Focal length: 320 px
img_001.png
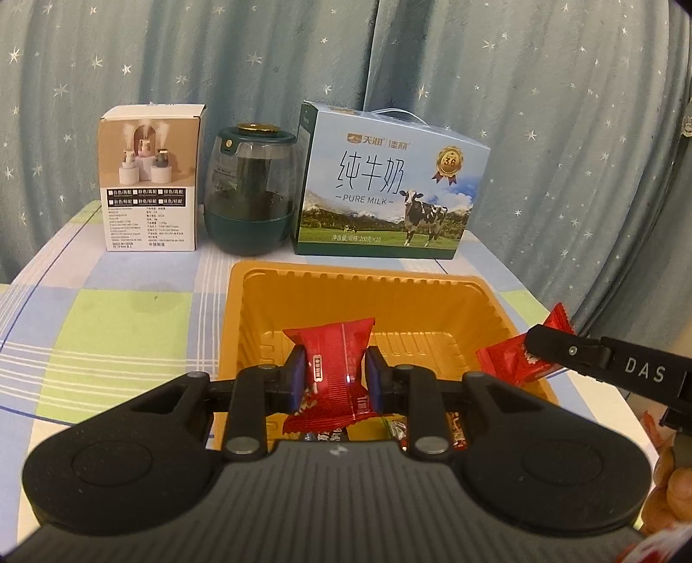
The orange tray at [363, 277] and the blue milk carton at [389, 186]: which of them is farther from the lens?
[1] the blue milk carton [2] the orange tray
[1]
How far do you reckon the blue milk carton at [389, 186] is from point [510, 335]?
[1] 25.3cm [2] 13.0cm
[1]
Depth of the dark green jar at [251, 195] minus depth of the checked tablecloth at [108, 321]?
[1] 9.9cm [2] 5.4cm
[1]
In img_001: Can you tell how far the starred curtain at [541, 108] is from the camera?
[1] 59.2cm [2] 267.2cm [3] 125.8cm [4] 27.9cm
[1]
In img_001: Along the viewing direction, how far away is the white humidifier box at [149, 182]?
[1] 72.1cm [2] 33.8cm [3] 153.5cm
[2]
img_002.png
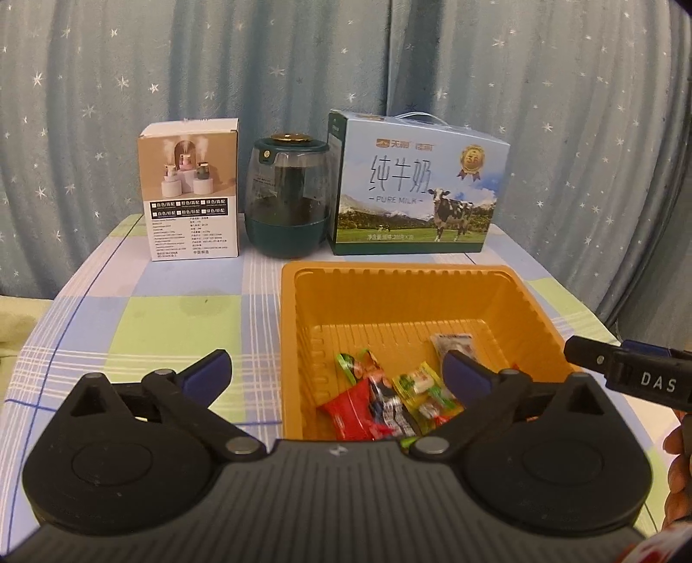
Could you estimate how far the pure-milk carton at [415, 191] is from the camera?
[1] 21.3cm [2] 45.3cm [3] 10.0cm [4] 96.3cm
[2]
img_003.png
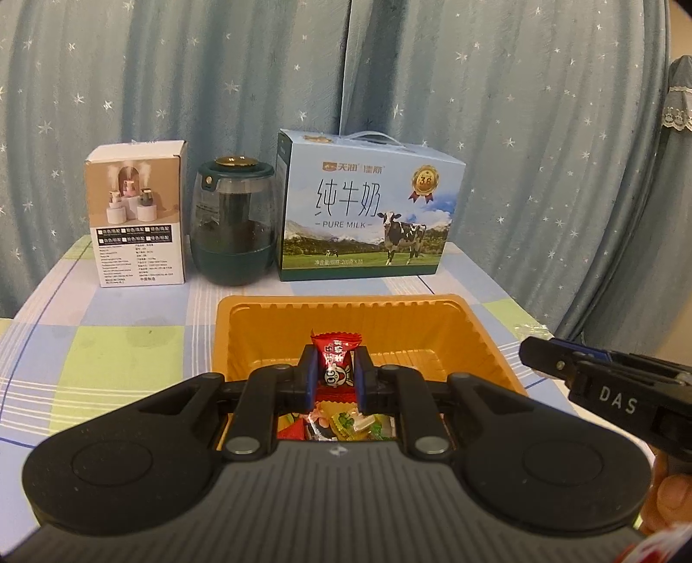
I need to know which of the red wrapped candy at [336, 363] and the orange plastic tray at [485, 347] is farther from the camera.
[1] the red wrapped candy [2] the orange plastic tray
[2]
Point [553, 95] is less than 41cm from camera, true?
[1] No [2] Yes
[1]
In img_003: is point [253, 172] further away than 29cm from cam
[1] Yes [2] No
[1]
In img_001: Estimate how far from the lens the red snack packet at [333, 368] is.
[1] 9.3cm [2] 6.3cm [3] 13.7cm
[3]
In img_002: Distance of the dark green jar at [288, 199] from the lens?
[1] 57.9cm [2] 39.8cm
[2]
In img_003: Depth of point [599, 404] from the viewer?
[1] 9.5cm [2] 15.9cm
[1]
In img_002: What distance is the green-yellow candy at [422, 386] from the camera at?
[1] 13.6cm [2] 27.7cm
[2]
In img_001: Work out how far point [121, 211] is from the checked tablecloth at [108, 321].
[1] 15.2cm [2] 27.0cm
[1]
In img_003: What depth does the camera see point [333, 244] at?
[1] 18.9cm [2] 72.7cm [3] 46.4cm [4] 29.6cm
[3]
